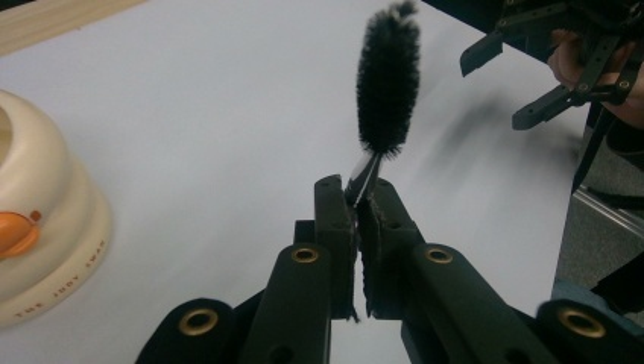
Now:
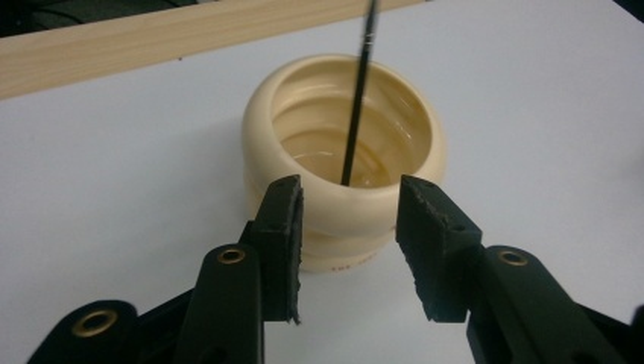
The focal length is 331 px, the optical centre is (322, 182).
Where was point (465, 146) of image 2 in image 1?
[206, 134]
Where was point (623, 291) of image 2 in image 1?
hidden
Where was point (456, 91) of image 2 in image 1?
[193, 83]
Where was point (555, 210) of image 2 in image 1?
[302, 166]
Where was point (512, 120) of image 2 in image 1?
[255, 95]
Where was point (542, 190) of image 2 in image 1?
[289, 151]
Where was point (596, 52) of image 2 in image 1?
[332, 14]
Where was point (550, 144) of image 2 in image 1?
[294, 107]
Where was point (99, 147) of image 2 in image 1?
out of view
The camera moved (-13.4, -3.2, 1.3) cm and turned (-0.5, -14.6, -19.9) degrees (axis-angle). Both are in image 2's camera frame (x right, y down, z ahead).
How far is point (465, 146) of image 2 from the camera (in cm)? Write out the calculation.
Match in image 1: (206, 134)
Lens distortion: small
With the camera's turn undone = (206, 134) rotated by (0.5, 14.6, 19.9) degrees = (315, 113)
Parallax in x = 315 - 465 = -150 px
Pixels from centre = 315 - 322 = -7 px
Depth = (focal length * move right - pixels from centre * move ahead) / parallax = (331 * (-13.4) - (-7) * 1.3) / (-150) = (-4435.4 - (-9.1)) / (-150) = -4426.3 / (-150) = 29.5 cm
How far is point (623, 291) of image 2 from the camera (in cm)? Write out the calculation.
Match in image 1: hidden, so can't triangulate
Depth ~ 25.1 cm
